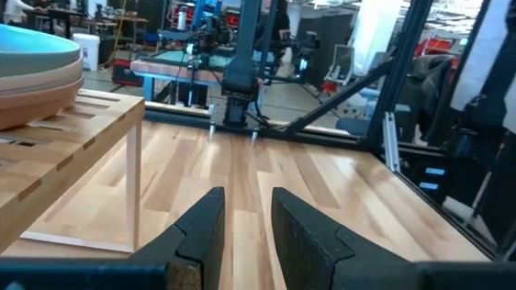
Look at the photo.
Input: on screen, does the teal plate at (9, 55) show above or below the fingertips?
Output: above
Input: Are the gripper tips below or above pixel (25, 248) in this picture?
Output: above
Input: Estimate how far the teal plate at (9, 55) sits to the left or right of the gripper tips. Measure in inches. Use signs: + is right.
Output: -4.6
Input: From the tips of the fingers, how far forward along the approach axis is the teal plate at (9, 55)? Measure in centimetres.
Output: 5.5
